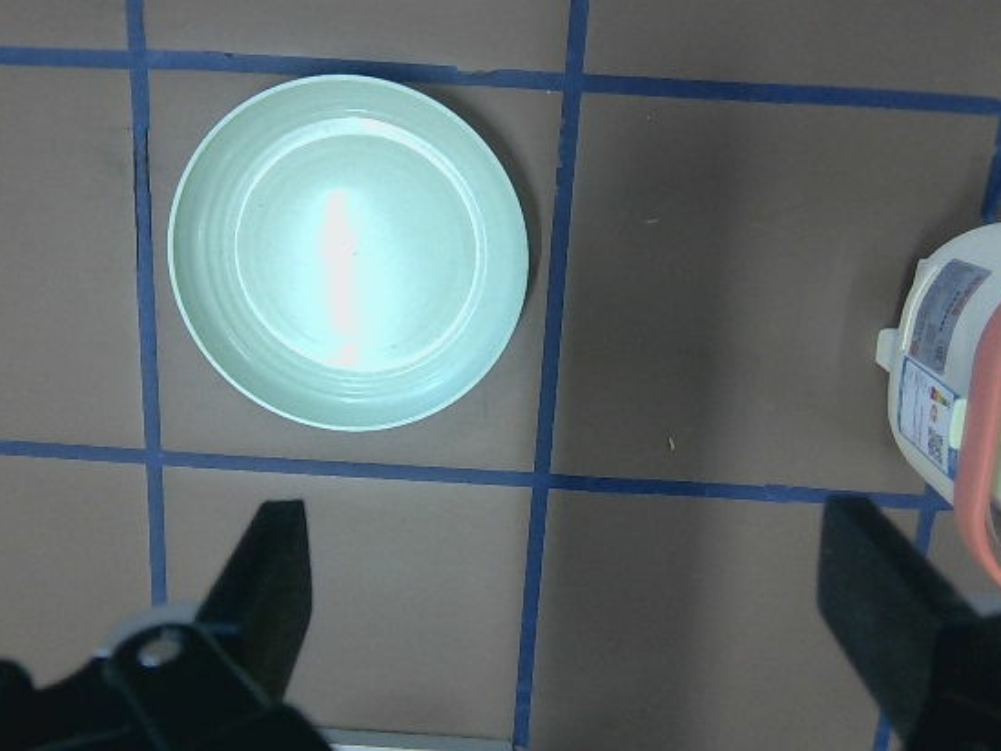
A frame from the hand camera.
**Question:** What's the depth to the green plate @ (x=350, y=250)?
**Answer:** 48.7 cm

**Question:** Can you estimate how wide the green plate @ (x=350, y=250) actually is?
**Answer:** 20.6 cm

